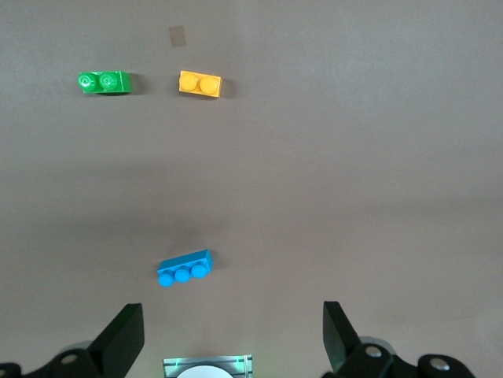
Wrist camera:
If I tell the robot to shift its gripper leftward in the camera frame, will that help it reach the blue brick at (x=196, y=264)? Answer: Yes.
To keep a tool well away from the yellow block at (x=196, y=83), on which side of the green brick at (x=104, y=82) should it wait, right or left in the image? Answer: Left.
Which direction word would mislead someone about where the green brick at (x=104, y=82) is relative to the yellow block at (x=196, y=83), left or right? Answer: Right.
If the photo is cropped starting at the upper edge, would the blue brick at (x=196, y=264) be removed before the yellow block at (x=196, y=83)? Answer: No.
If the picture were flipped upside down, would the green brick at (x=104, y=82) be below the blue brick at (x=196, y=264)? Answer: Yes.
